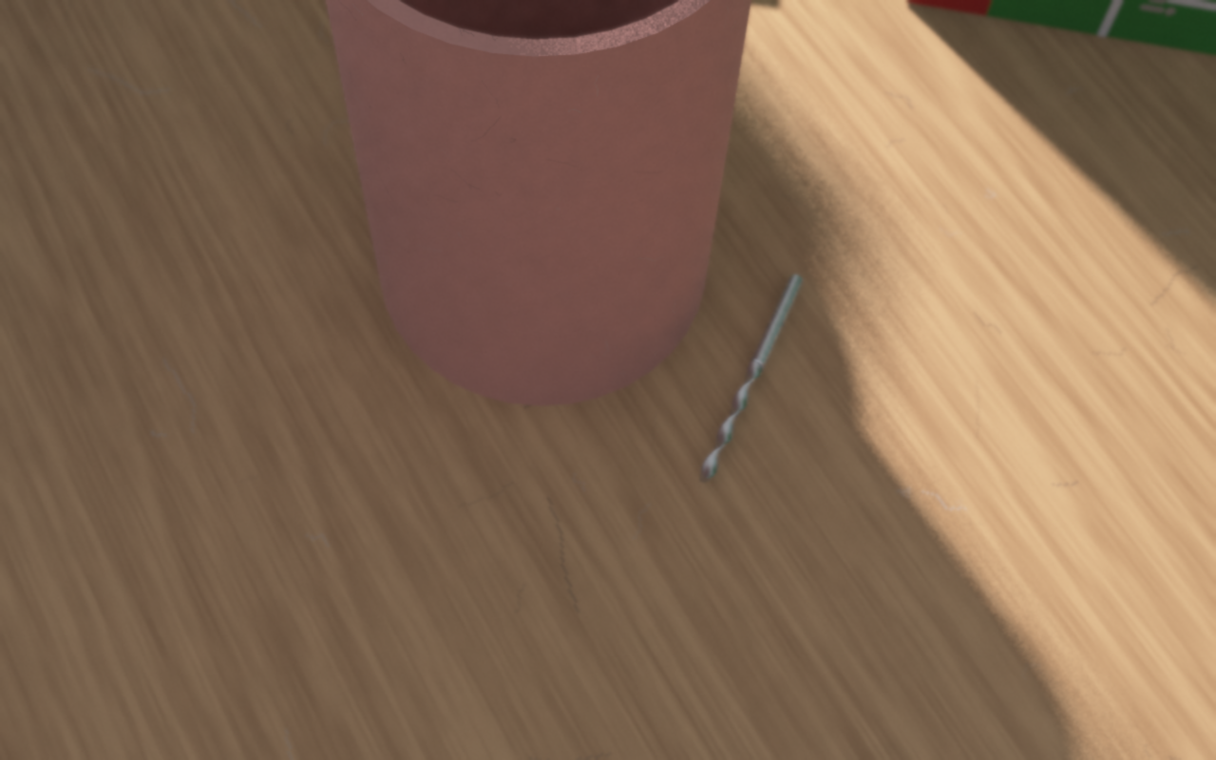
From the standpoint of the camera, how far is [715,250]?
0.313 metres

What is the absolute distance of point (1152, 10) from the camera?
0.333 meters

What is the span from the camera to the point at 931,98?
334 millimetres

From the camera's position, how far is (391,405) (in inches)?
11.56

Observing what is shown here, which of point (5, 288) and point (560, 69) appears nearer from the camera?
point (560, 69)

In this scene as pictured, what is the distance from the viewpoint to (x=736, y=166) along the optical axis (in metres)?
0.323

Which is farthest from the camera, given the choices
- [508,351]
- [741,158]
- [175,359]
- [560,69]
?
[741,158]

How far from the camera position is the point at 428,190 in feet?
0.785

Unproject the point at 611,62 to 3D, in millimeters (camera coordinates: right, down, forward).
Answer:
(0, -44, 208)

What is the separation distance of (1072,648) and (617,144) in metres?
0.128

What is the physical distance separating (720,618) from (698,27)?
0.113 m

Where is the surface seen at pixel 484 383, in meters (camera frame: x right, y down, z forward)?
(-0.024, 0.001, 0.290)

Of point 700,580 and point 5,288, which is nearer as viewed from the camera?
point 700,580

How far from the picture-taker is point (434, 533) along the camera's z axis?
28.1 centimetres

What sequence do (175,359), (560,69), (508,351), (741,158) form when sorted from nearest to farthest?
(560,69) → (508,351) → (175,359) → (741,158)

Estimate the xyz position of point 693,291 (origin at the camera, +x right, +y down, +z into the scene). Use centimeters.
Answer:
(1.7, -1.7, 29.0)

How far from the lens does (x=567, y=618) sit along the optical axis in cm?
27.4

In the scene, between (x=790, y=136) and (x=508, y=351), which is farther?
(x=790, y=136)

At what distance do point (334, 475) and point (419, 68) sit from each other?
100mm

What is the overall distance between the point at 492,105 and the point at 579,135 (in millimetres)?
14

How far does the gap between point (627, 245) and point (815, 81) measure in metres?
0.104

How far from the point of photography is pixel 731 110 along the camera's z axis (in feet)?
0.823

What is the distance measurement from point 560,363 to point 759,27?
108 millimetres
